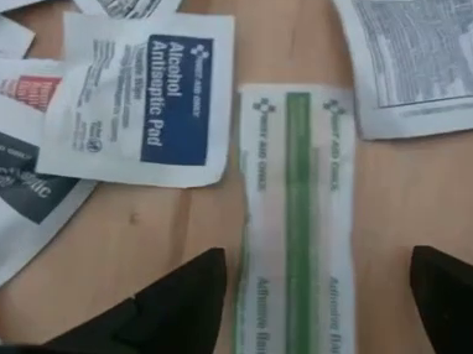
1. Work out how far left or right the green-striped bandage strip at 295,241 is from the claw.
It comes to 0.2 in to the left.
2. What's the z-distance of the green-striped bandage strip at 295,241 from the camera?
The depth is 4.3 in.
